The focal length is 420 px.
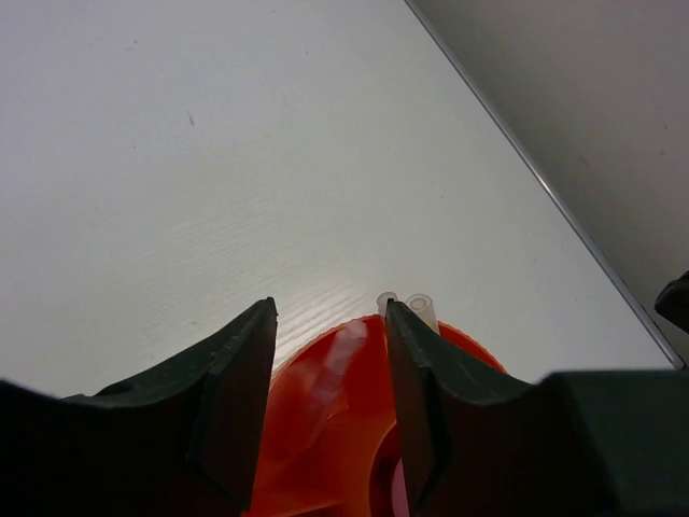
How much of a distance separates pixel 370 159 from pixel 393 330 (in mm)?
251

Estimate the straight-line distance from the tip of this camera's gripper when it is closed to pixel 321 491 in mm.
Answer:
75

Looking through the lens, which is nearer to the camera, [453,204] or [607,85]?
[453,204]

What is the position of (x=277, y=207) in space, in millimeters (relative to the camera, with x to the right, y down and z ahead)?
(-53, -38, 312)

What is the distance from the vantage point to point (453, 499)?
6.9 centimetres

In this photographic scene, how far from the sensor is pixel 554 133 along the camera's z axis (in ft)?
1.490

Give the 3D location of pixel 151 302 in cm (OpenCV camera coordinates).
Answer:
(-12.2, 2.7, 26.0)

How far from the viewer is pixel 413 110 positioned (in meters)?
0.395

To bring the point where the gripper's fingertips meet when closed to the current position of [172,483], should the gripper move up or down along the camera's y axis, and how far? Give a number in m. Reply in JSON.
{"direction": "down", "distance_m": 0.016}

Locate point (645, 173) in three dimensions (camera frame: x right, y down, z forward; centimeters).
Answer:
(28.7, -8.2, 40.3)

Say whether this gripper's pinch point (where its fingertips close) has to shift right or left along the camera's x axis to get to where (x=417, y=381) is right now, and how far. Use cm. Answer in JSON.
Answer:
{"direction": "right", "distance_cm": 2.1}

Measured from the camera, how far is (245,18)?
36.8cm

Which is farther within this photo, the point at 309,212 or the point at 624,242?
the point at 624,242

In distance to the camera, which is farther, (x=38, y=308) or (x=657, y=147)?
(x=657, y=147)

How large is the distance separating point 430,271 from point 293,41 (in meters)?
0.239

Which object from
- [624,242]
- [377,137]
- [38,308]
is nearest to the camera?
[38,308]

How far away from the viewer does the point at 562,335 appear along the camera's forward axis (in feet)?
1.164

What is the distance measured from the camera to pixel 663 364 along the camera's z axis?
38.1cm

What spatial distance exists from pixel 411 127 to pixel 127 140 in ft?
0.770

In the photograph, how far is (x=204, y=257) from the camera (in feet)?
0.921

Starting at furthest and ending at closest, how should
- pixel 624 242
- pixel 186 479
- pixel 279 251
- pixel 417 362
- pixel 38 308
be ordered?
pixel 624 242 → pixel 279 251 → pixel 38 308 → pixel 417 362 → pixel 186 479

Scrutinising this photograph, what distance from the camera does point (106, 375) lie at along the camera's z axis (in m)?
0.238

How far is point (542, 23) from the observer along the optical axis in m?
0.418

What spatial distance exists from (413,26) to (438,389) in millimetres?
455

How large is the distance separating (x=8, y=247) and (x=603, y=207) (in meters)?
0.515

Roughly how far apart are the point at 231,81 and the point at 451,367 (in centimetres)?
32.4

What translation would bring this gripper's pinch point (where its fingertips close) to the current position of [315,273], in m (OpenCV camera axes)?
(-0.017, -0.008, 0.154)
